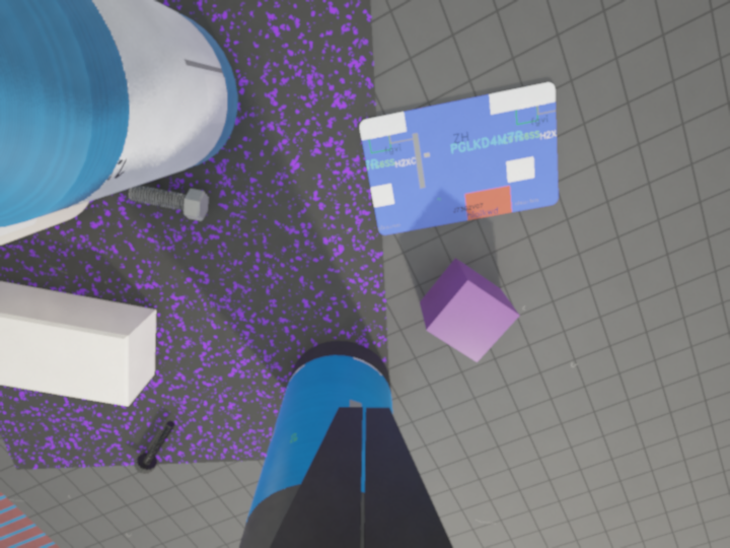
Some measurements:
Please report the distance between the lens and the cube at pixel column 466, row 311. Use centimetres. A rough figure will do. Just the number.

19

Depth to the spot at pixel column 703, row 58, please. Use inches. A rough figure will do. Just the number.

7

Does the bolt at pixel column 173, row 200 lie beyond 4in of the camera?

Yes.

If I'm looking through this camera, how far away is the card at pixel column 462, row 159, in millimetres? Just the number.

197

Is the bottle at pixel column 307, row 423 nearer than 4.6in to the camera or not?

No.

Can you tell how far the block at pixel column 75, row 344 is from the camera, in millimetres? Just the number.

201

